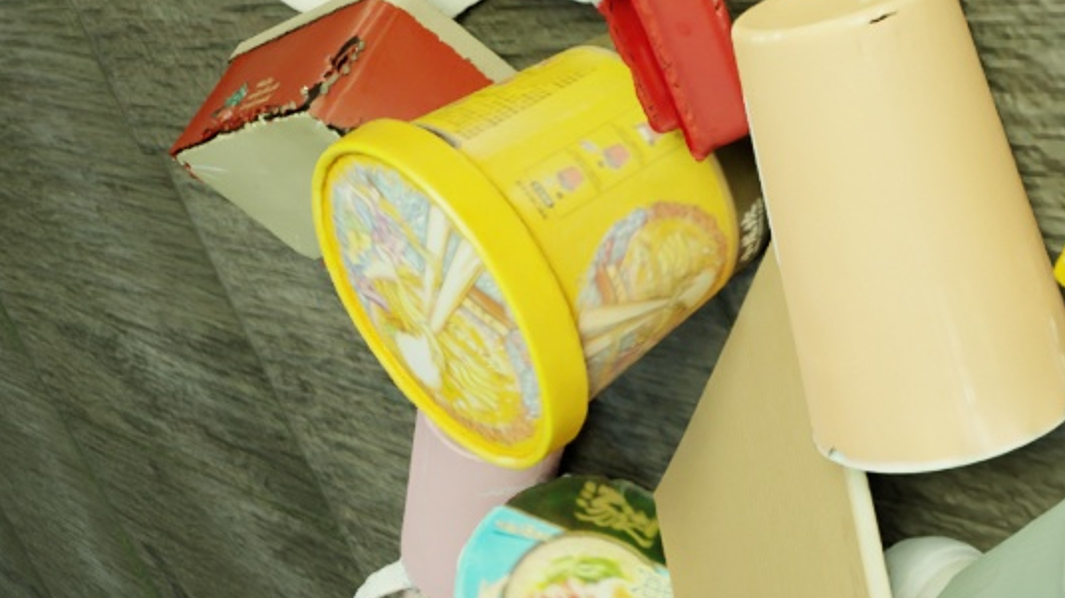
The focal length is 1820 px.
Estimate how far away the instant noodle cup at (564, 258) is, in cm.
59.3
